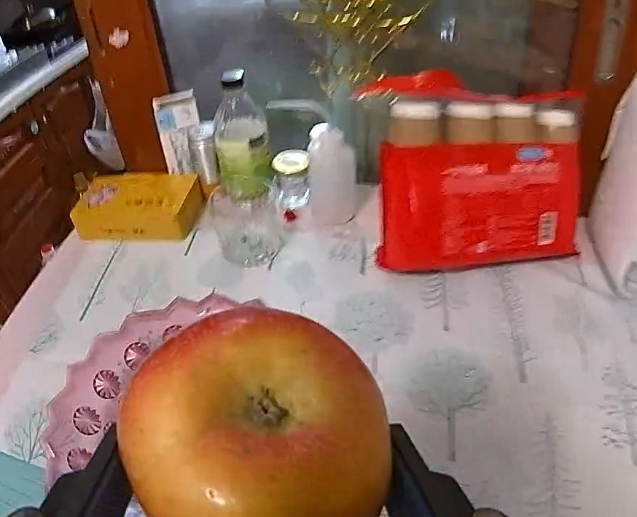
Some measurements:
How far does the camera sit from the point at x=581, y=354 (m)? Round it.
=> Around 0.46 metres
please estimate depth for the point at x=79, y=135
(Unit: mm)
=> Around 1589 millimetres
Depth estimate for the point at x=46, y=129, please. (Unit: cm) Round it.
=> Around 139 centimetres
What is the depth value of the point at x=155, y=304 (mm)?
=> Around 519 millimetres
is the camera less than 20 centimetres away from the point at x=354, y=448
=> Yep
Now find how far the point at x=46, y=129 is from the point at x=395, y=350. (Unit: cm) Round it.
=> Around 154 centimetres
